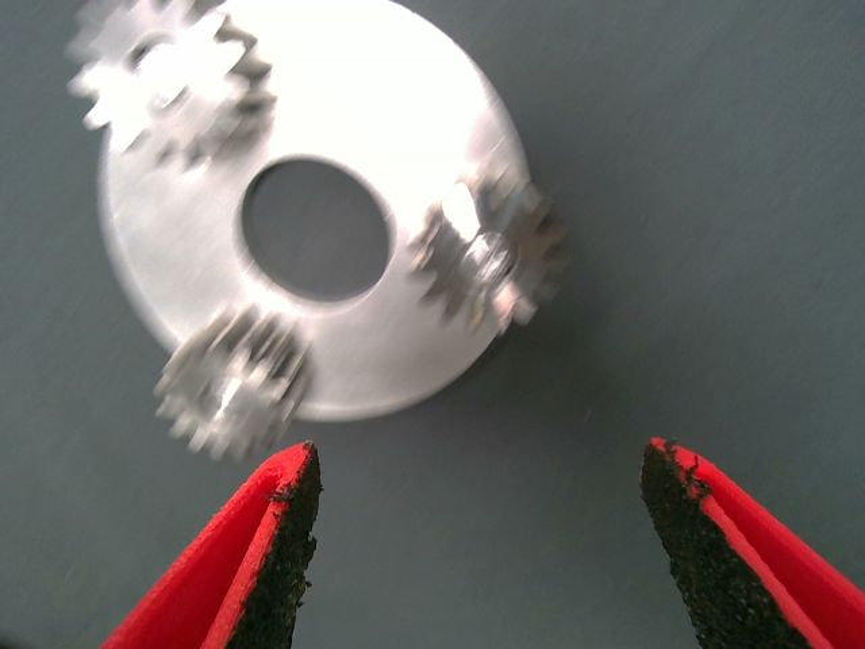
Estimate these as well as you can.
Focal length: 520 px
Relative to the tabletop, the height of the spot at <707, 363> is 0.0 centimeters.
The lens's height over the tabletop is 16.7 centimeters.
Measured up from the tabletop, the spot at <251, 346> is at 2.3 centimeters.
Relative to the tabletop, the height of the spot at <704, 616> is 11.3 centimeters.
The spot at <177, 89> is 3.4 centimeters above the tabletop.
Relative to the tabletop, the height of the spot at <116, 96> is 3.4 centimeters.
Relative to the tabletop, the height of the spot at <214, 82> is 3.4 centimeters.
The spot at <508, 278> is 4.8 centimeters above the tabletop.
